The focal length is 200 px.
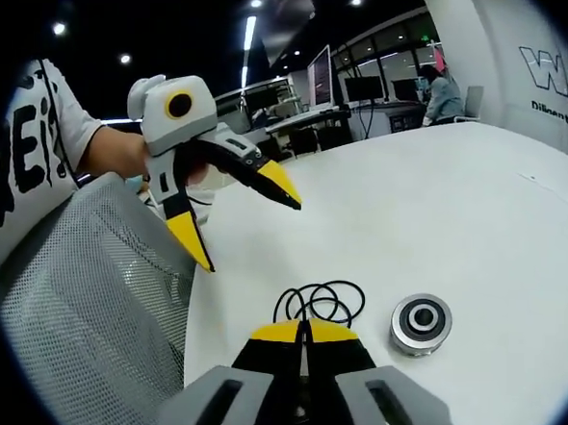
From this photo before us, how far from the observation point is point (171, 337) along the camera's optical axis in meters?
0.157

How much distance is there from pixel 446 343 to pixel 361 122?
7.479 feet

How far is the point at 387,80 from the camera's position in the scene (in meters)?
2.856

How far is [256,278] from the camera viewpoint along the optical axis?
200mm

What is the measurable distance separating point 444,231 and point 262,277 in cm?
19.8

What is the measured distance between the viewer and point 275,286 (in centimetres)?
18.3

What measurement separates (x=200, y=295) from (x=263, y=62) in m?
4.625

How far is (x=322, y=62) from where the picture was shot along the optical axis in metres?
0.592

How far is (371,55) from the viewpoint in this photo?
2837mm

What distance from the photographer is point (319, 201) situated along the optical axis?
11.97 inches

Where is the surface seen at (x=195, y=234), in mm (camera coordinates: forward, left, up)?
(139, 65, -15)

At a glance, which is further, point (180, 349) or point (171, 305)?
point (171, 305)

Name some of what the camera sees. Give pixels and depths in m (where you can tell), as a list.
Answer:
- seated person [443,93]: 1.135 m
- mesh chair [87,304]

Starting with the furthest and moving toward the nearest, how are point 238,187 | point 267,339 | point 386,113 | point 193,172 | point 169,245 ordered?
point 386,113
point 238,187
point 169,245
point 193,172
point 267,339

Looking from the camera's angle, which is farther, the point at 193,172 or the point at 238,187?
the point at 238,187

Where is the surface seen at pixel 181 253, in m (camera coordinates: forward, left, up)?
(0.264, 0.149, -0.057)

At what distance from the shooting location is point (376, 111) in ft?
5.567

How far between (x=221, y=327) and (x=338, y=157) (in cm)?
44.6
